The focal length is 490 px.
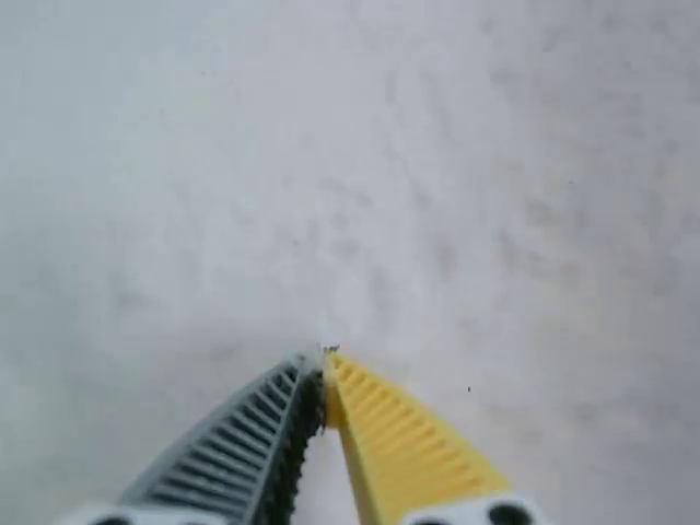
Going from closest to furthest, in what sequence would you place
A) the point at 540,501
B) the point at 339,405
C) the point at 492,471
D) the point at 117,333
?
1. the point at 492,471
2. the point at 339,405
3. the point at 540,501
4. the point at 117,333

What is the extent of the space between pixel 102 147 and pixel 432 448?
160 millimetres

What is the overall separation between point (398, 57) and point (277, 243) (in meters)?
0.079

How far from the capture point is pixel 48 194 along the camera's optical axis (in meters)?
0.181

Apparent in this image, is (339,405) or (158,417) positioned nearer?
(339,405)

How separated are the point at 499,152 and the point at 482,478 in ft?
0.365

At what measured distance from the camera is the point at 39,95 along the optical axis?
7.52 inches

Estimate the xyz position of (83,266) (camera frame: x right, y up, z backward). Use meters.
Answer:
(-0.093, -0.001, -0.173)

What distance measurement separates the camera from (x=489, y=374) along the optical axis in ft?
0.487

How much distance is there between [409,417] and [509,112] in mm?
113

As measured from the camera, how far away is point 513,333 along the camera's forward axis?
151 mm

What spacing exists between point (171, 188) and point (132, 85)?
4.6 cm

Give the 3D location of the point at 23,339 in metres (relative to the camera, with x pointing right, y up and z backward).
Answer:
(-0.112, -0.026, -0.170)

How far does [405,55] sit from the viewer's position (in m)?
0.176

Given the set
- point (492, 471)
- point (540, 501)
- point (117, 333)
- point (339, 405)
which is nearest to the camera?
point (492, 471)

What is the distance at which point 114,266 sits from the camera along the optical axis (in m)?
0.171

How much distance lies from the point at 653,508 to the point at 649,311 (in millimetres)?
55

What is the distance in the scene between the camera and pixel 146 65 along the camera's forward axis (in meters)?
0.188

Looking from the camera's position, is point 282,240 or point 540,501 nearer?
point 540,501

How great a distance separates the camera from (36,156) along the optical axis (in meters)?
0.185

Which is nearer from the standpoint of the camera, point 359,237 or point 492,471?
point 492,471

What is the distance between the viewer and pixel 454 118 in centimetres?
16.9

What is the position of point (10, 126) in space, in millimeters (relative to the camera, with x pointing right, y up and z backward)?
(-131, 53, -190)
